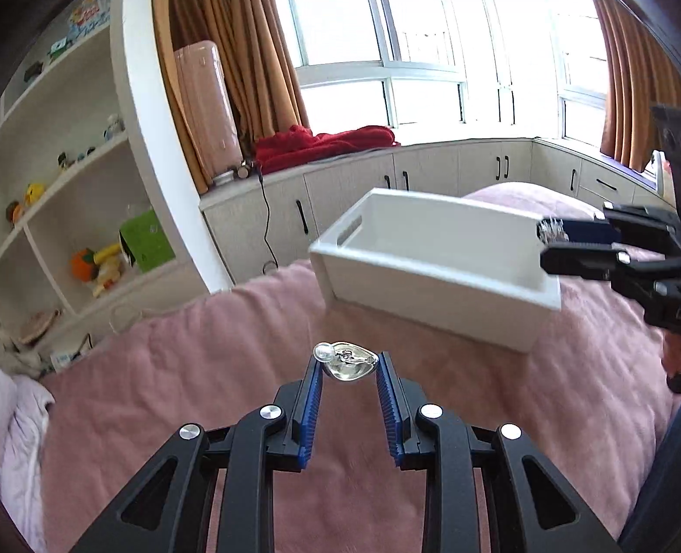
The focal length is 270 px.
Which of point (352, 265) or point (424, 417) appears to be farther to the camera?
point (352, 265)

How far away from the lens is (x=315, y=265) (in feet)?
1.129

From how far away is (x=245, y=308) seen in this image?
1.360ft

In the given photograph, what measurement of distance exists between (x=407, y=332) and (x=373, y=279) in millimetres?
79

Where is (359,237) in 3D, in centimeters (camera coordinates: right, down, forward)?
(3.0, -6.2, 42.3)

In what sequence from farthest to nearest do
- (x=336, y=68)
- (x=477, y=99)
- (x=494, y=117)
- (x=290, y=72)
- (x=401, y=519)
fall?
(x=494, y=117) → (x=477, y=99) → (x=336, y=68) → (x=290, y=72) → (x=401, y=519)

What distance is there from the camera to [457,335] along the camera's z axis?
0.980ft

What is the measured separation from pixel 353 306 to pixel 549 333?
0.276m

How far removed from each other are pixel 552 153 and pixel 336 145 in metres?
1.274

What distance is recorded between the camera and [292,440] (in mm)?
68

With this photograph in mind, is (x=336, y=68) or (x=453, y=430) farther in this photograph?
(x=336, y=68)

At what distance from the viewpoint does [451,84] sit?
1457mm

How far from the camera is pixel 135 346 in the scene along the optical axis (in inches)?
14.92

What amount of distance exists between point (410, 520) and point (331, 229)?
351mm

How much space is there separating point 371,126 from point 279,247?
58.0 centimetres

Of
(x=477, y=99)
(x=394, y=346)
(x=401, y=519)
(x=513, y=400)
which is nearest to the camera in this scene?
(x=401, y=519)

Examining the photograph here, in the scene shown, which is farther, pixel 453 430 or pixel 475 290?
pixel 475 290

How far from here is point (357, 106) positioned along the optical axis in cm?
136.5

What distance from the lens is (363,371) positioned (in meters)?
0.112

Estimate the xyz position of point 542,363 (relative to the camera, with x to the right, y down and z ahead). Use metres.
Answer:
(0.235, 0.096, 0.232)

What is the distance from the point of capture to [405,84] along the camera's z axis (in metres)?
1.369

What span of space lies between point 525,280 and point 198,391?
0.498 metres

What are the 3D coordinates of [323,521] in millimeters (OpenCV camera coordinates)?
(-17, 214, 161)
